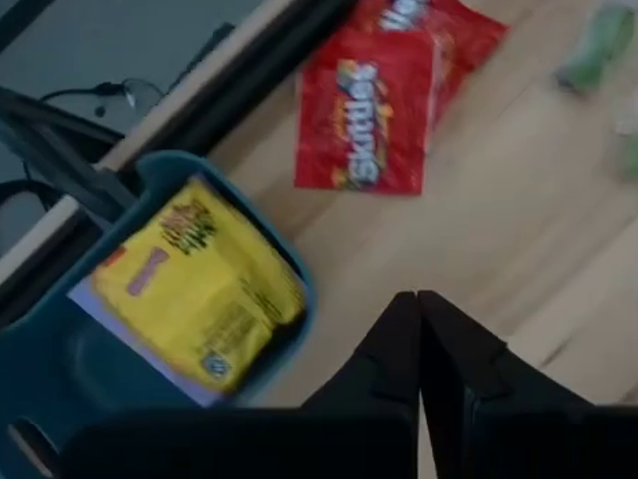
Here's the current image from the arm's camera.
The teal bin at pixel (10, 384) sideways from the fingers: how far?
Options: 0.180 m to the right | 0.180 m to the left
0.180 m to the left
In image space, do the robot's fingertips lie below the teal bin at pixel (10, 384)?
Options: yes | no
no
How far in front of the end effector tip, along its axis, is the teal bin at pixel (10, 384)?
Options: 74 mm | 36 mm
74 mm
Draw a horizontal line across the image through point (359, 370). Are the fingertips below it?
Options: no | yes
no
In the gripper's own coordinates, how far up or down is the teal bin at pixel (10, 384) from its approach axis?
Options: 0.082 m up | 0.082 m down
0.082 m down
